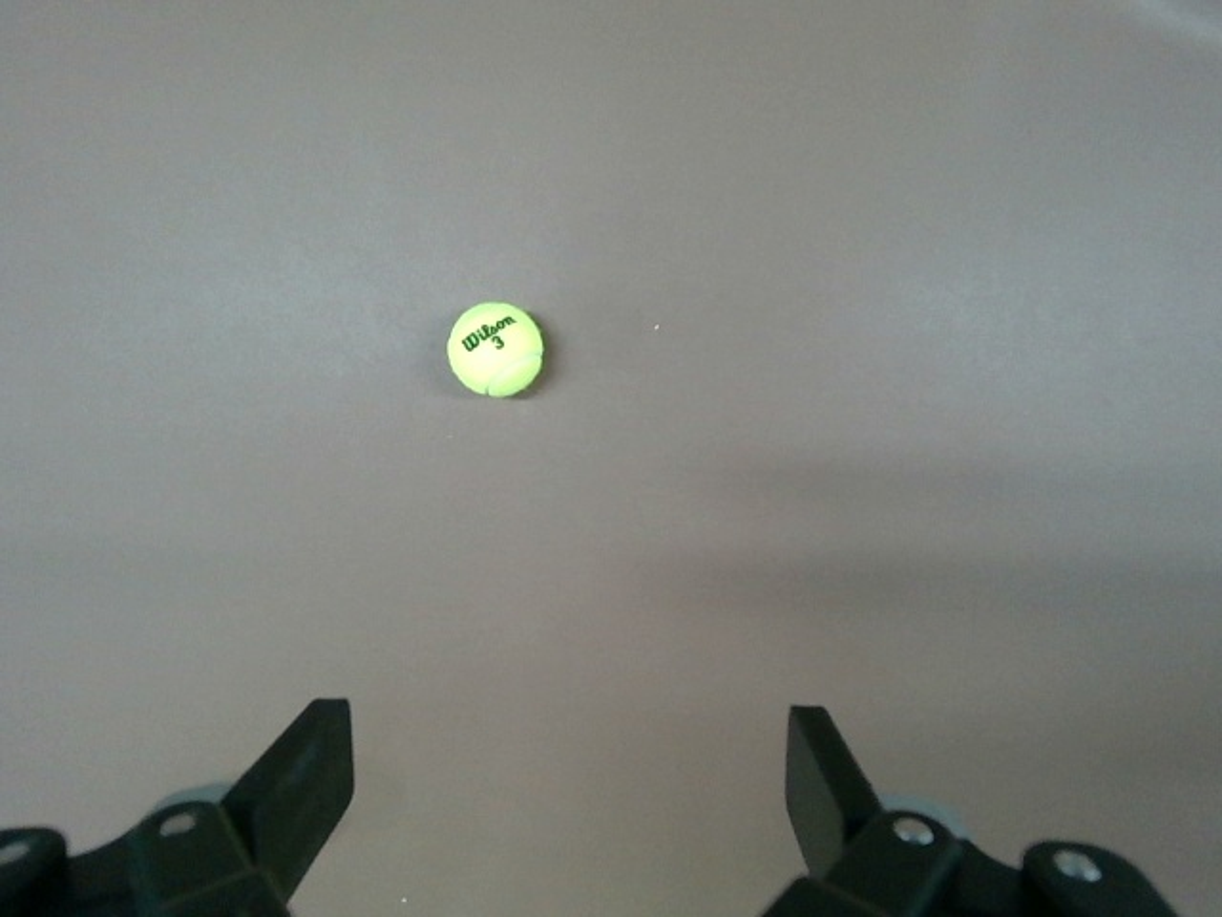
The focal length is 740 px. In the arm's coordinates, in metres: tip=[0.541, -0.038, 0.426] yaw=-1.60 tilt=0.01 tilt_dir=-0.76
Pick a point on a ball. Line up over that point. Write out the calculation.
Ball: at (493, 348)
Where the gripper would land: (601, 501)
Gap right in the picture ≈ -0.071 m
Gap up in the picture ≈ 0.118 m
Picture right, in the arm's axes = (cos(yaw), sin(yaw)) = (cos(-1.60), sin(-1.60)) = (-0.029, -1.000)
Picture up, in the arm's axes = (-sin(yaw), cos(yaw)) = (1.000, -0.029)
Move = gap right · picture right + gap up · picture up = -0.071 · (-0.029, -1.000) + 0.118 · (1.000, -0.029) = (0.120, 0.068) m
Goal = tip + move = (0.541, -0.038) + (0.120, 0.068) = (0.661, 0.030) m
Length of the move = √(0.120² + 0.068²) = 0.138 m
Lined up already (within 0.02 m)? 0.138 ≥ 0.02, so no
